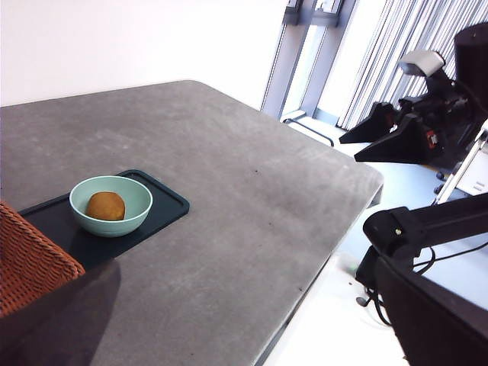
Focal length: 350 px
the brown wicker basket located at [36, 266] distance to camera: 44.1 centimetres.
gripper lateral delta to the brown wicker basket: Left 27.1 centimetres.
